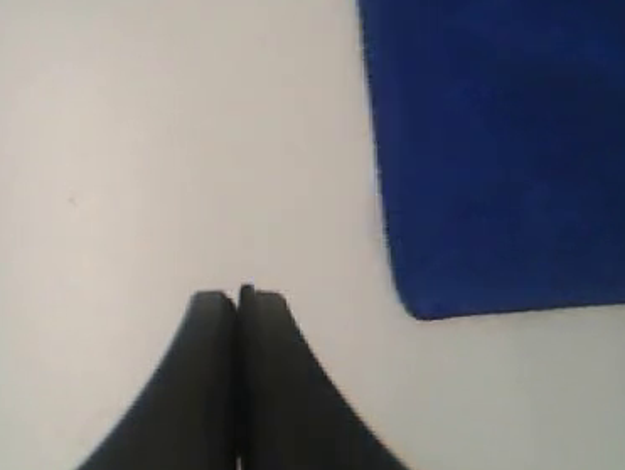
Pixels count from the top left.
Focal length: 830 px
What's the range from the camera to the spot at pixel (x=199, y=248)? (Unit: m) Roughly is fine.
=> 0.32 metres.
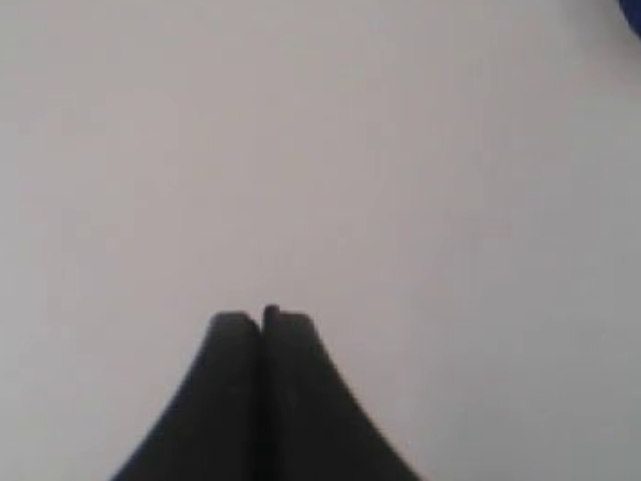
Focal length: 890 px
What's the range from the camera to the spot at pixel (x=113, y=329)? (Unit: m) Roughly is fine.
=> 0.26 metres.
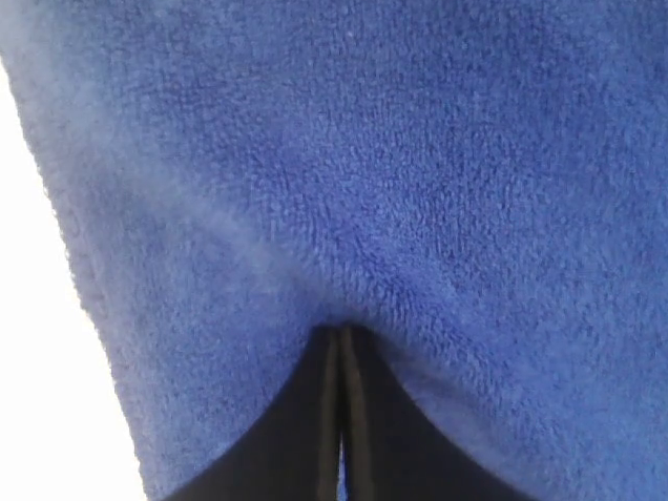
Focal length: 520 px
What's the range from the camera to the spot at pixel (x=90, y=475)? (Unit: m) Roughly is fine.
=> 0.13 metres.
